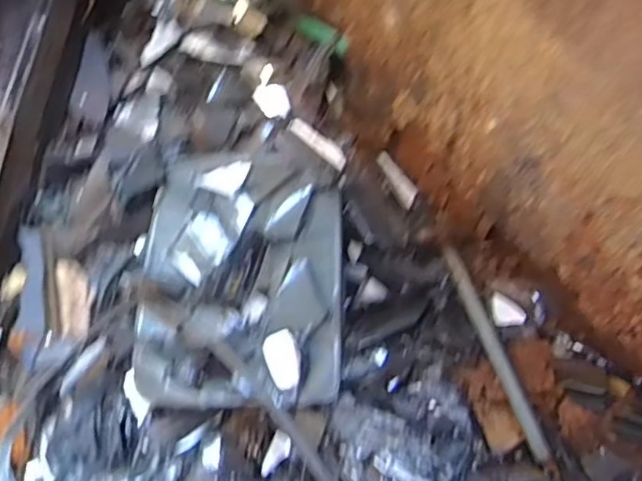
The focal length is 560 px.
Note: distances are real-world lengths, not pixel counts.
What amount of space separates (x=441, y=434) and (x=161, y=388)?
28.0 centimetres

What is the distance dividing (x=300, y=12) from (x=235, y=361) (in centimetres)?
48.9

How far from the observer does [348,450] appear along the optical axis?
1.822 ft

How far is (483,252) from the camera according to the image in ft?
2.14

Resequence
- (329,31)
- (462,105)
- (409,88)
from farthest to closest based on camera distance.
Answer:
1. (329,31)
2. (409,88)
3. (462,105)

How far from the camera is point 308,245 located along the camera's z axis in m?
0.59

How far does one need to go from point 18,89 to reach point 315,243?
359 mm

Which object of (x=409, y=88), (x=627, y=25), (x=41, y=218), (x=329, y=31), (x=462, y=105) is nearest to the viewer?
(x=627, y=25)

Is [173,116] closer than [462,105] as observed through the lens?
No

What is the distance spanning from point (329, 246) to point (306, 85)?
0.25 m

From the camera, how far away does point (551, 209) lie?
0.48 metres

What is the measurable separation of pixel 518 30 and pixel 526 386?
359 millimetres

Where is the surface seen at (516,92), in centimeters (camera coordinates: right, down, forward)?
(15.7, -12.0, 44.2)

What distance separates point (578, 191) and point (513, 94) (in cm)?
9.4

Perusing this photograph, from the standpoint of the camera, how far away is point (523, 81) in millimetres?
428

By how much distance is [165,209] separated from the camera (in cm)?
61.9

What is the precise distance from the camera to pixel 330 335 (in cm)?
55.0

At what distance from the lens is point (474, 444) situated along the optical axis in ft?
1.76

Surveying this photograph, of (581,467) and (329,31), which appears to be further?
(329,31)

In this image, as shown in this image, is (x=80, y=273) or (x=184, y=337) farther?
(x=80, y=273)

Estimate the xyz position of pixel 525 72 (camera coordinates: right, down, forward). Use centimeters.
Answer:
(15.7, -12.9, 42.1)

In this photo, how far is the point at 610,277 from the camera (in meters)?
0.47

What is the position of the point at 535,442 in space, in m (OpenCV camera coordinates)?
(0.212, 0.200, 0.547)
